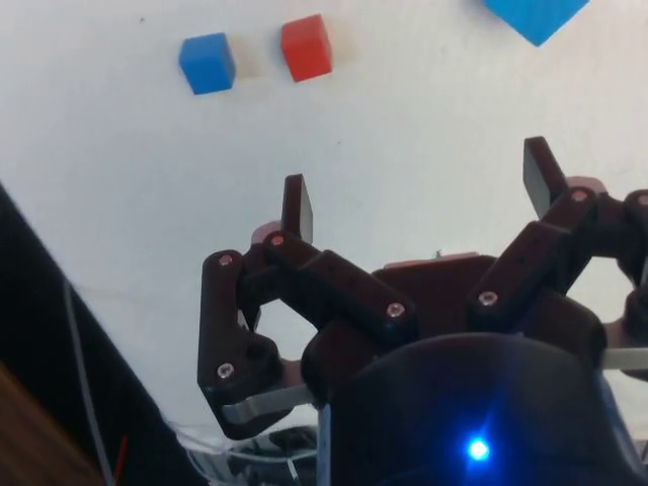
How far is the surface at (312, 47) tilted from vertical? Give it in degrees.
88

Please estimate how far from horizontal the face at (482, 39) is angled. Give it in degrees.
0

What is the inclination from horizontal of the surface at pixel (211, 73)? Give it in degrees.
5

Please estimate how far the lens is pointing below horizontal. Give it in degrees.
45

